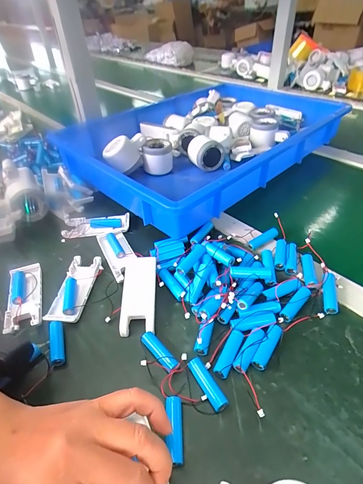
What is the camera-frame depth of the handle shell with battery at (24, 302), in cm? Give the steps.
Edge pixels: (17, 268), (17, 330)
Real size across the line of sight ~ 7.9 cm
Apparent size = 330 - 268 = 62 px
Focal length ~ 290 px
Distance = focal length * real size / apparent size = 290 * 7.9 / 62 = 37.0 cm
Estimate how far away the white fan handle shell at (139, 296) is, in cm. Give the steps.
Edge pixels: (130, 259), (128, 336)
Real size across the line of sight ~ 9.5 cm
Apparent size = sqrt((130 - 128)**2 + (336 - 259)**2) = 77 px
Distance = focal length * real size / apparent size = 290 * 9.5 / 77 = 35.8 cm
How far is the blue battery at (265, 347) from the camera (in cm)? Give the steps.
Edge pixels: (278, 325), (256, 368)
Real size across the line of sight ~ 5.1 cm
Apparent size = sqrt((278 - 256)**2 + (368 - 325)**2) = 48 px
Distance = focal length * real size / apparent size = 290 * 5.1 / 48 = 30.8 cm
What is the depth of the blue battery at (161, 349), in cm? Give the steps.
Edge pixels: (143, 333), (174, 368)
Real size across the line of sight ~ 4.9 cm
Apparent size = sqrt((174 - 143)**2 + (368 - 333)**2) = 47 px
Distance = focal length * real size / apparent size = 290 * 4.9 / 47 = 30.2 cm
